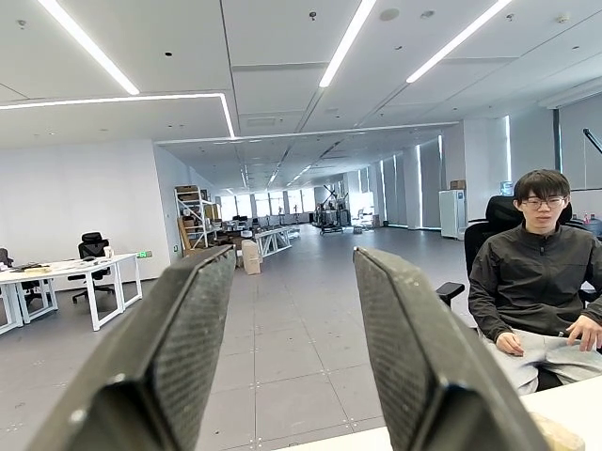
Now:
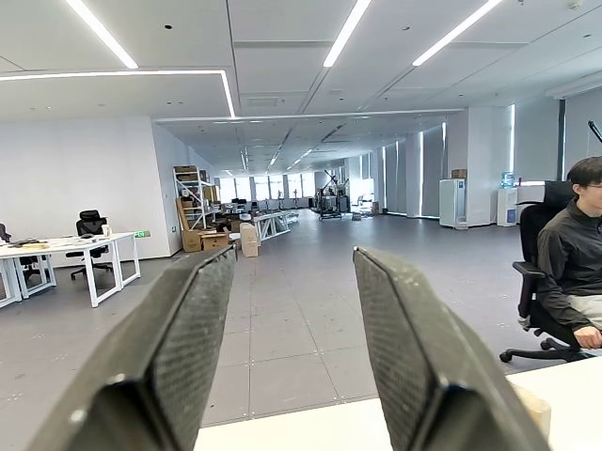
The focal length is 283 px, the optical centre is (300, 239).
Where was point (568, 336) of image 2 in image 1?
moved
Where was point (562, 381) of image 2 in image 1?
[580, 400]
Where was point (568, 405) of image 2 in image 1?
[589, 425]
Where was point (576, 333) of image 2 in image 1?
moved
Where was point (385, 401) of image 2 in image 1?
on the gripper
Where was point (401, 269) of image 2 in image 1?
on the gripper
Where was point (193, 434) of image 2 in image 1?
on the gripper
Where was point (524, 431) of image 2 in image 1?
on the gripper
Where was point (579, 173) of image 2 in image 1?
moved
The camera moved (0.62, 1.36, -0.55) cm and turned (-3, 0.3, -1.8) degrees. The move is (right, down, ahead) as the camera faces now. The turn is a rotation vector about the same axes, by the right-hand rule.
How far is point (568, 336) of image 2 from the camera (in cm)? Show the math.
Same point in image 1: it moved, so can't triangulate
Depth by eye ~ 114.2 cm
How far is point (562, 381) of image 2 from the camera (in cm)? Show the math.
Same point in image 1: (580, 400)
Lens distortion: small
With the camera's turn undone = (580, 400) rotated by (3, -0.3, 1.8) degrees = (564, 388)
Parallax in y = 388 - 381 = 7 px, too small to triangulate
Depth by eye ~ 53.4 cm
